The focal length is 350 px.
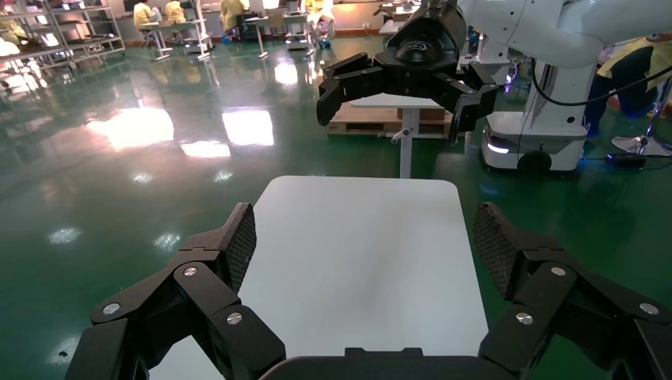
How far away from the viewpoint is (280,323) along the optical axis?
1.473 feet

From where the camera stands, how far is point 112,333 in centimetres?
8.3

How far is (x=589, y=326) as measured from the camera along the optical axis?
0.10 metres

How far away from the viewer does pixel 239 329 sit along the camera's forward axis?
0.273 feet

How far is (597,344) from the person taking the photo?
97 mm

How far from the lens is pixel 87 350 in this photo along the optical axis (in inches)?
3.10

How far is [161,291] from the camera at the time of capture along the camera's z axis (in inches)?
4.04
